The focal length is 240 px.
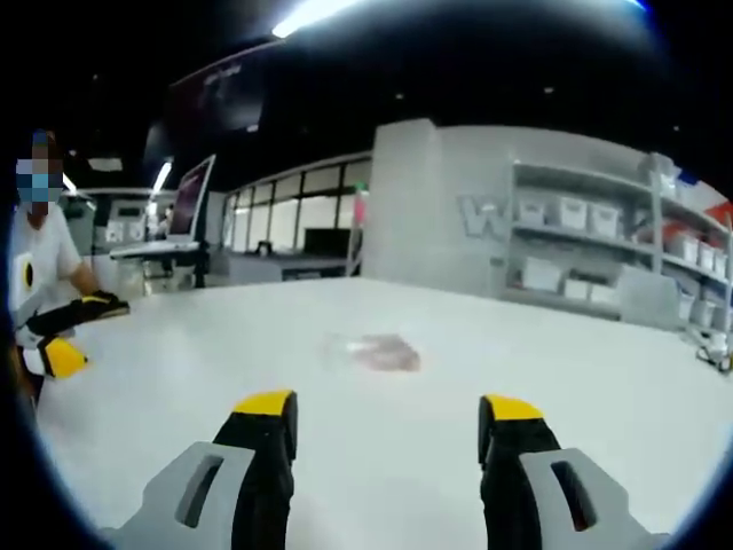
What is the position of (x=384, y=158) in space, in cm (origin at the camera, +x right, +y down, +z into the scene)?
(2.5, -157.6, 272.7)

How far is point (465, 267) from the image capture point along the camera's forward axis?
256.8 centimetres

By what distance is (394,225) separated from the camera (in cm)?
277.0

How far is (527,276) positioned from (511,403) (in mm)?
2227

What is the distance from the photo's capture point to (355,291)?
84.2 centimetres

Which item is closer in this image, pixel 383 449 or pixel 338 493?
pixel 338 493

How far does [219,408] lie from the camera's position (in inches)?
6.38

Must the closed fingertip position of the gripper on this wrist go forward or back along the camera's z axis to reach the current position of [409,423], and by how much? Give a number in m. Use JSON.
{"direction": "forward", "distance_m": 0.064}

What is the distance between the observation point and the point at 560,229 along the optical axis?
1.51 meters

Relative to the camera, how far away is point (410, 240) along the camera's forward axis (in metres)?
2.72

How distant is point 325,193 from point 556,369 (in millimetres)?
4319

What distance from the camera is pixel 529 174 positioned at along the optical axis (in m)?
1.79

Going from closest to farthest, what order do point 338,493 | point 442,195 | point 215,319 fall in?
point 338,493 → point 215,319 → point 442,195

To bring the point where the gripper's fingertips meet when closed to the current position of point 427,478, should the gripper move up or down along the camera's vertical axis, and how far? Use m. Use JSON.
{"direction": "down", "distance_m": 0.078}

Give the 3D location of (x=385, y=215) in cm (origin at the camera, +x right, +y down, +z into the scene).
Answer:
(3.8, -82.6, 280.0)

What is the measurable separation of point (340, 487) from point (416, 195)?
280.2 centimetres

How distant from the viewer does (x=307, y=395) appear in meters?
0.22

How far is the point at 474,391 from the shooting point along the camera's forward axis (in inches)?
9.86

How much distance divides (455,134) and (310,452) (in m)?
3.15

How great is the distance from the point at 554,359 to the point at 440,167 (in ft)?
8.96

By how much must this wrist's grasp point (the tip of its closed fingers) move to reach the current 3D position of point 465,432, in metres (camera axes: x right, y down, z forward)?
(0.062, 0.074, 0.050)

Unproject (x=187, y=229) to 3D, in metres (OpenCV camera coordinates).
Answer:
(-0.525, -0.151, 0.487)

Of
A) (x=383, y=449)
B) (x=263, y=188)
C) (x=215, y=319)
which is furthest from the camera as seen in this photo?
(x=263, y=188)

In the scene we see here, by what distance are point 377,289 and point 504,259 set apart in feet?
6.48

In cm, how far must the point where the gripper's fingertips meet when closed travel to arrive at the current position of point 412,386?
14.7

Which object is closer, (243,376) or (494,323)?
(243,376)
